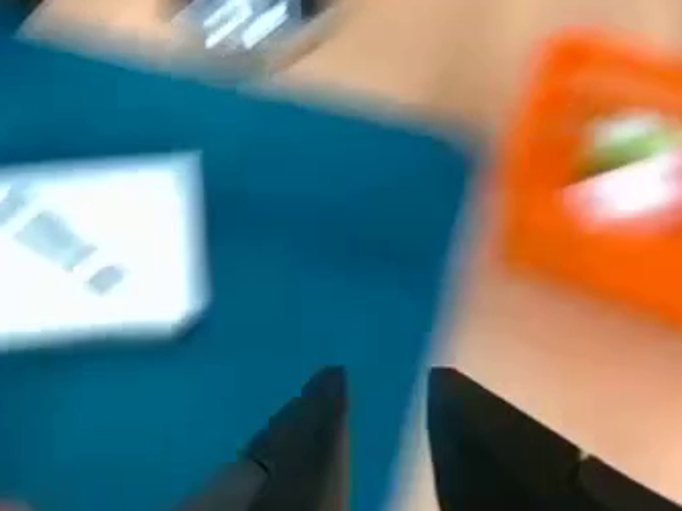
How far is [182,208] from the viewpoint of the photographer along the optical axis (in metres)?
0.294

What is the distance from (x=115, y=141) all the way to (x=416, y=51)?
179 mm

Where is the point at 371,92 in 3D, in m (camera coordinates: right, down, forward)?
(0.016, -0.089, 0.367)

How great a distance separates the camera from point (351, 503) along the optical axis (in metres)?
0.242

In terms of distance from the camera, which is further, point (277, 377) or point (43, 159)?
point (43, 159)

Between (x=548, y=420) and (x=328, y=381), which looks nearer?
(x=328, y=381)

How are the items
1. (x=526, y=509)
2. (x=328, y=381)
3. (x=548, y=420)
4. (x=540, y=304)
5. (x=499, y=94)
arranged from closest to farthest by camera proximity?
(x=526, y=509) → (x=328, y=381) → (x=548, y=420) → (x=540, y=304) → (x=499, y=94)

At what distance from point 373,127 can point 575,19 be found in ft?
0.698

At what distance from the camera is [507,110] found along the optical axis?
0.367 metres

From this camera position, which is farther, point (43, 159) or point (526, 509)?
point (43, 159)

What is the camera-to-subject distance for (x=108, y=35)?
1.226 ft

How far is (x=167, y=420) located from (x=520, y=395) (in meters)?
0.143

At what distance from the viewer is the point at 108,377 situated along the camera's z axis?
0.263 m

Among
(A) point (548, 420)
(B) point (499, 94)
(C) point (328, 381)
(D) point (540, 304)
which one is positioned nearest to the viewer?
(C) point (328, 381)

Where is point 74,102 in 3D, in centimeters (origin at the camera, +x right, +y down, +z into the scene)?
(-12.9, -7.3, 31.4)

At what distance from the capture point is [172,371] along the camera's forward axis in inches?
10.51

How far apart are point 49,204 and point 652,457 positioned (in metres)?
0.274

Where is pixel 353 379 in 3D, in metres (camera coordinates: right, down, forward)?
(0.005, 0.051, 0.270)

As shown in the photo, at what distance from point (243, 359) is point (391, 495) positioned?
3.19 inches

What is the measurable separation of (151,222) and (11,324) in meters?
0.072

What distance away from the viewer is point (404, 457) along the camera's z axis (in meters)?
0.254

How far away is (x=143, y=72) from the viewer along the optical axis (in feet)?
0.948

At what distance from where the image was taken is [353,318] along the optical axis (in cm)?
28.6
